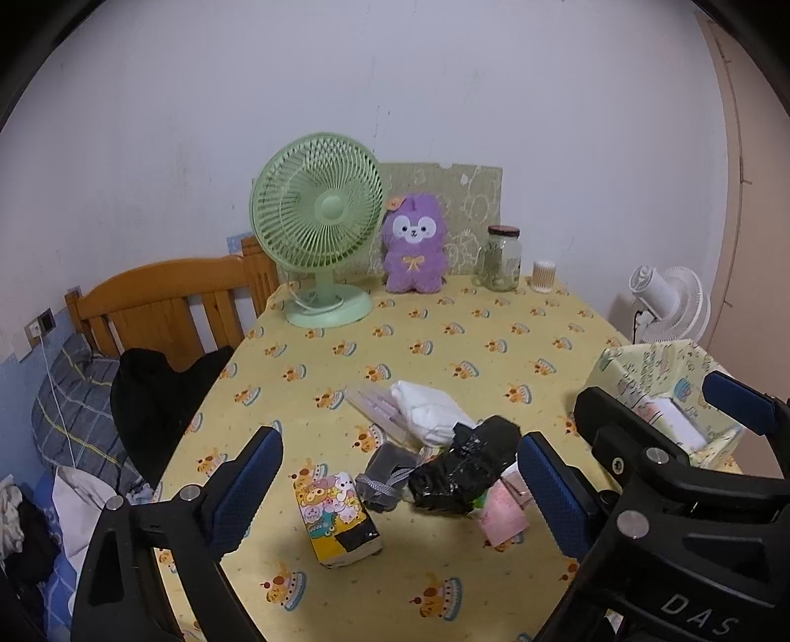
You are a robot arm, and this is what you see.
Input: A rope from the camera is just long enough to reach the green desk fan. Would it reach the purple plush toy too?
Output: no
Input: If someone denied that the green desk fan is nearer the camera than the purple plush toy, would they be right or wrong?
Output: wrong
